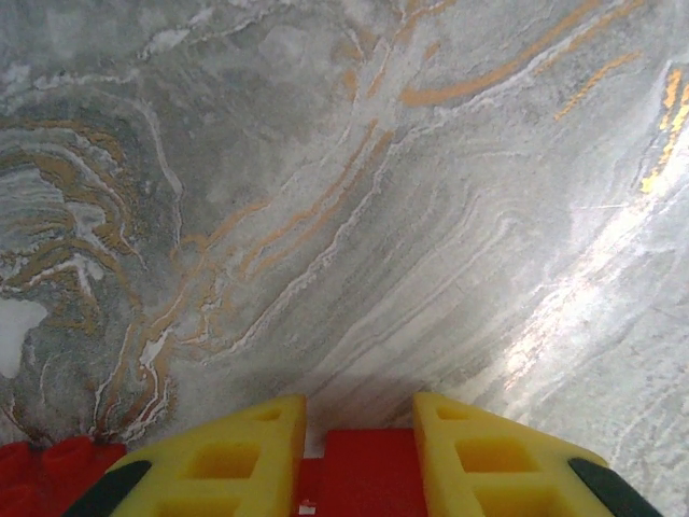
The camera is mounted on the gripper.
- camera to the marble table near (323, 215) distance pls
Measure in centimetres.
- roughly 8.7 cm
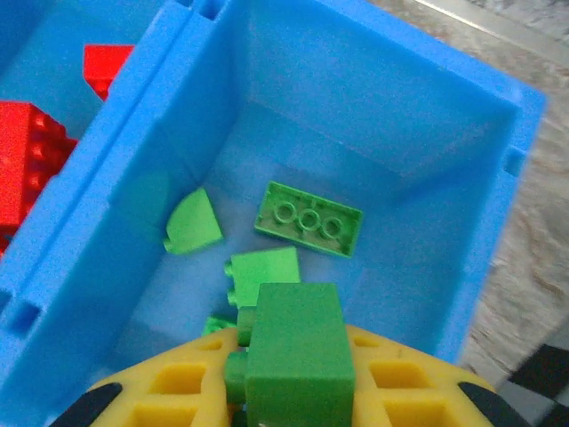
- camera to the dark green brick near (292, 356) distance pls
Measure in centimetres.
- roughly 6.5 cm
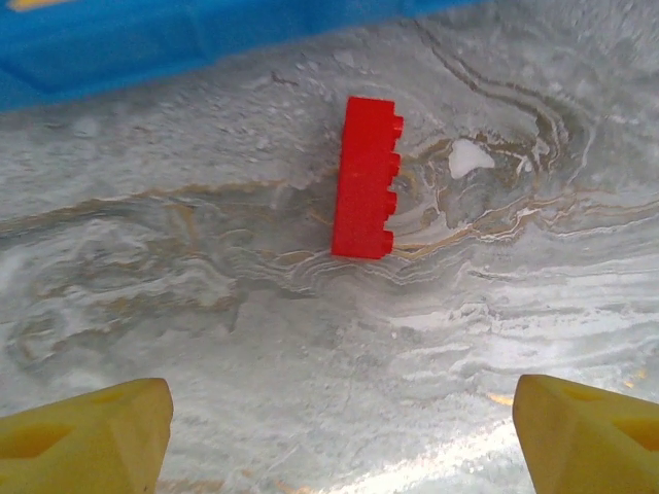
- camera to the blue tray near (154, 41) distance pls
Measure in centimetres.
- roughly 14.3 cm
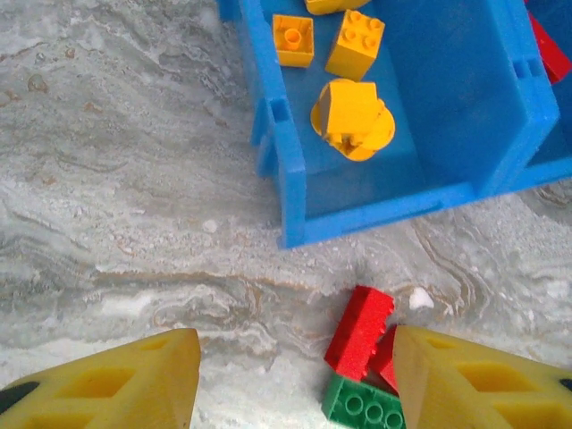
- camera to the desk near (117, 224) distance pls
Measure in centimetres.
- roughly 25.7 cm
